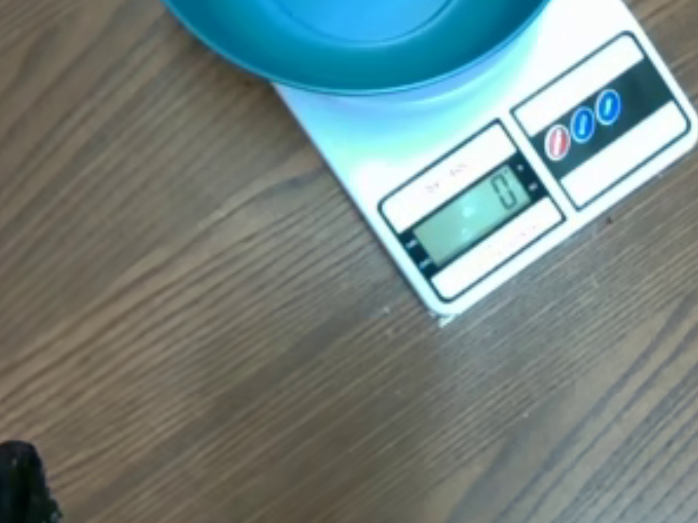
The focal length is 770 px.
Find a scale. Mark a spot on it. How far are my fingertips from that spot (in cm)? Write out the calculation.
Where the fingertips would meet: pixel (419, 486), depth ~ 9.5 cm
Scale: pixel (484, 163), depth ~ 34.2 cm
Ahead = object depth - fingertip depth = 34.2 - 9.5 = 24.7 cm
Right of the fingertips ~ 2.6 cm
Down from the fingertips ~ -5.7 cm
Distance = sqrt(ahead**2 + right**2 + down**2) = sqrt(24.7**2 + 2.6**2 + (-5.7)**2) = 25.5 cm
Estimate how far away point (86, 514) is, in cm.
34.2
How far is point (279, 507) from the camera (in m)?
0.346
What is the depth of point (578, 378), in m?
0.356
